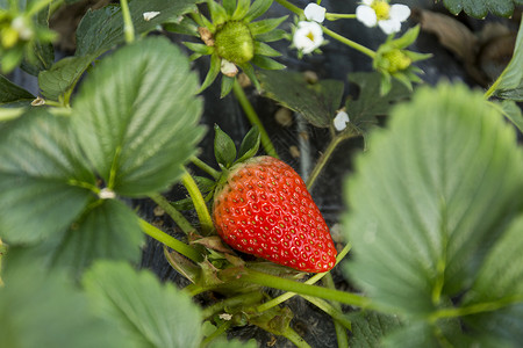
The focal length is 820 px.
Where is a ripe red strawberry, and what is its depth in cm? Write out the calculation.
Pixel: (272, 216)
Endpoints: (227, 178), (331, 267)
Apparent size = √((331 - 227)² + (267 - 178)²) = 137 px
Actual size ≈ 4.7 cm
Distance from the camera = focal length × actual size / apparent size = 820 × 4.7 / 137 = 28.1 cm
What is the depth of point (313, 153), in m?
0.37
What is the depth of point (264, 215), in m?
0.28
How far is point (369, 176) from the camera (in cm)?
20.7
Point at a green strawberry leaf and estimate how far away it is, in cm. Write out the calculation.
Pixel: (140, 117)
Endpoints: (128, 195), (150, 38)
Apparent size = √((150 - 128)² + (195 - 38)²) = 159 px
Actual size ≈ 4.5 cm
Distance from the camera = focal length × actual size / apparent size = 820 × 4.5 / 159 = 23.2 cm
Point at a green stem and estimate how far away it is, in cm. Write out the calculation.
Pixel: (303, 288)
Endpoints: (238, 274), (370, 303)
Apparent size = √((370 - 238)² + (303 - 274)²) = 135 px
Actual size ≈ 4.2 cm
Distance from the camera = focal length × actual size / apparent size = 820 × 4.2 / 135 = 25.5 cm
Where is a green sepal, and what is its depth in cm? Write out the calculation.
Pixel: (223, 147)
Endpoints: (216, 124), (229, 167)
Apparent size = √((229 - 216)² + (167 - 124)²) = 45 px
Actual size ≈ 1.6 cm
Distance from the camera = focal length × actual size / apparent size = 820 × 1.6 / 45 = 29.2 cm
